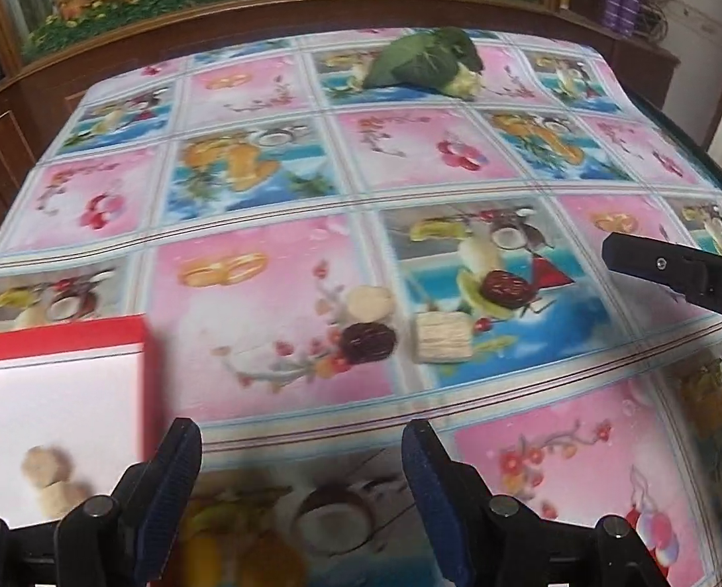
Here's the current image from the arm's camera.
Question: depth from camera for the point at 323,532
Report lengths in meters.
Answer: Around 0.143 m.

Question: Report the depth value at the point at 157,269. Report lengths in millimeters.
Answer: 230 mm.

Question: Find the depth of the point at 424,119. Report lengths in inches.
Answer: That's 13.9 in.

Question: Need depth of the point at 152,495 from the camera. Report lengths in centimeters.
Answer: That's 7.2 cm.

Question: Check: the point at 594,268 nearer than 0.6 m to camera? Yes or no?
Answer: yes

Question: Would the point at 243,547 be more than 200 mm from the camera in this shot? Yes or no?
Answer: no

